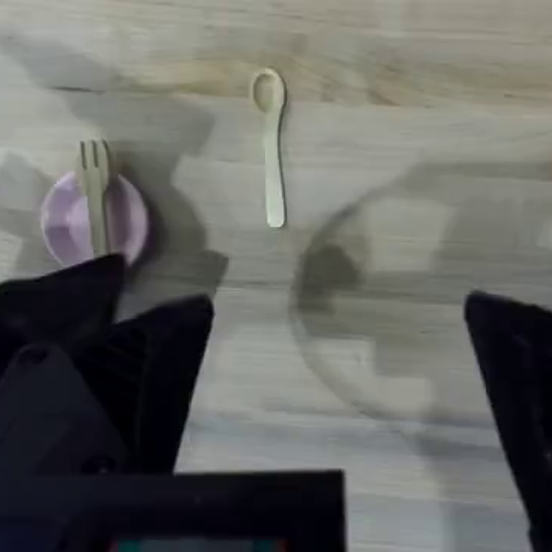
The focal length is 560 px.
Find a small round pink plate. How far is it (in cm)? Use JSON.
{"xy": [66, 229], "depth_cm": 41.0}
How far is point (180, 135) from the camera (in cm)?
40.4
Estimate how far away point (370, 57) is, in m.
0.390
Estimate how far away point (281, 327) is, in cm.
41.0
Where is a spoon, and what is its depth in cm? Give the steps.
Location: (267, 83)
Edge pixels: (268, 69), (268, 224)
Size in the image = 224 - 69 = 155 px
True size ≈ 10.9 cm
Distance = focal length × true size / size in the image = 560 × 10.9 / 155 = 39.4 cm
